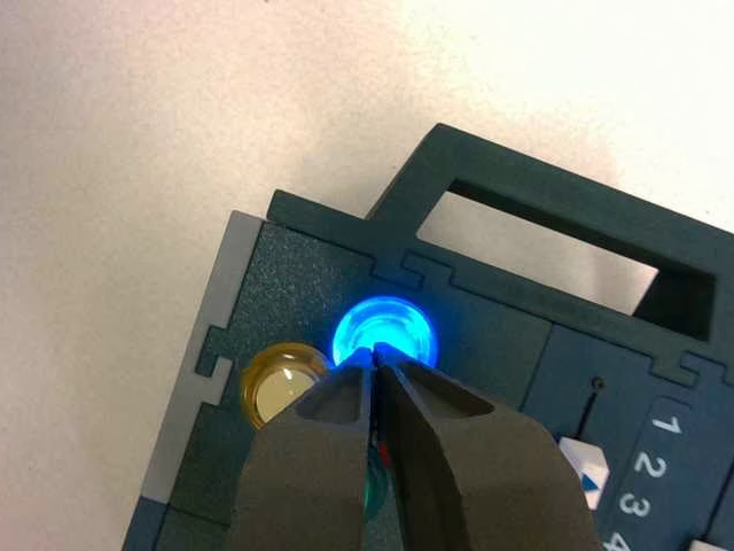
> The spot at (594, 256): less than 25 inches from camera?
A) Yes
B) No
A
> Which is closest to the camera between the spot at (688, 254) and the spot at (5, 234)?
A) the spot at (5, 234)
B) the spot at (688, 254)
B
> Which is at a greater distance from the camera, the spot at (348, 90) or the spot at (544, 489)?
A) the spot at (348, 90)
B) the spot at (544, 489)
A
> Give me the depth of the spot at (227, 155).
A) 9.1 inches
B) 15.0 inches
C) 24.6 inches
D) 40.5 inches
A
